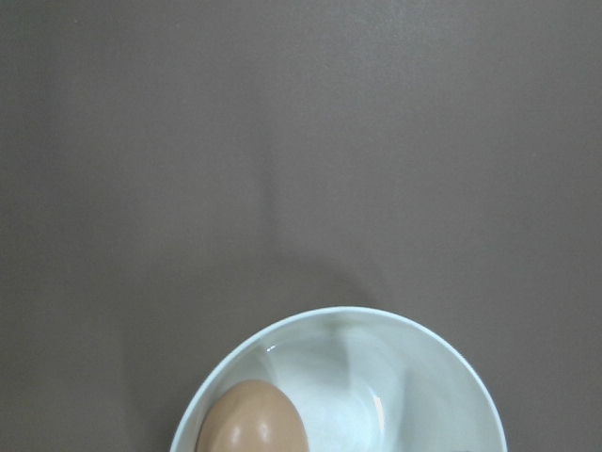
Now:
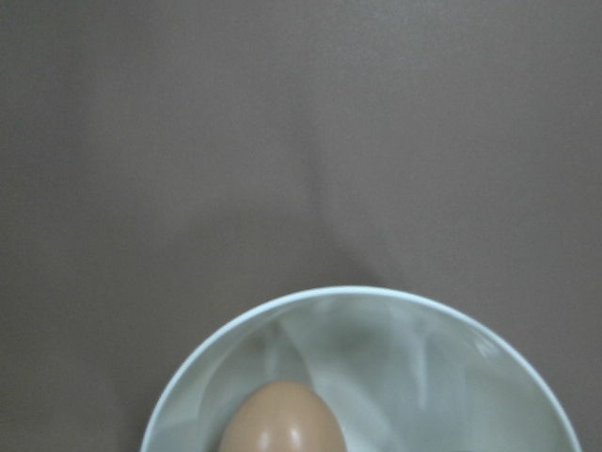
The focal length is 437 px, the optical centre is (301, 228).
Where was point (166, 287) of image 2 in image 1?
[166, 326]
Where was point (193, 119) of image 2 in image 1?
[191, 180]
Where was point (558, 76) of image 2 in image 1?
[506, 141]
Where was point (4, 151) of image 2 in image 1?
[26, 208]
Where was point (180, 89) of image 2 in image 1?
[180, 155]
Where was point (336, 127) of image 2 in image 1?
[314, 186]
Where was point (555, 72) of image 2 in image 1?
[503, 138]
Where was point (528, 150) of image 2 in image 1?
[480, 205]
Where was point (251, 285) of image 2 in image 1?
[240, 324]
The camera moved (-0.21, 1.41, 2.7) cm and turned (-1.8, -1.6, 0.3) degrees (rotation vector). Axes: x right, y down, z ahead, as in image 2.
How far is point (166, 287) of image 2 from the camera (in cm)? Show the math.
Same point in image 1: (166, 326)
Lens distortion: small
With the camera's turn undone = (166, 326) rotated by (1.8, 1.6, -0.3) degrees = (181, 312)
Shift in y = 312 - 287 = 25 px
Pixels from centre = 312 - 228 = 84 px
Depth = (focal length × move down - pixels from centre × move ahead) / shift = (437 × 1.41 - 84 × 2.7) / 25 = (616.17 - 226.8) / 25 = 389.37 / 25 = 15.6 cm
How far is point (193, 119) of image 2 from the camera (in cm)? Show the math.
Same point in image 1: (191, 180)
Lens distortion: small
With the camera's turn undone = (191, 180) rotated by (1.8, 1.6, -0.3) degrees = (203, 167)
Shift in y = 167 - 119 = 48 px
Pixels from centre = 167 - 228 = -61 px
Depth = (focal length × move down - pixels from centre × move ahead) / shift = (437 × 1.41 - (-61) × 2.7) / 48 = (616.17 - (-164.7)) / 48 = 780.87 / 48 = 16.3 cm
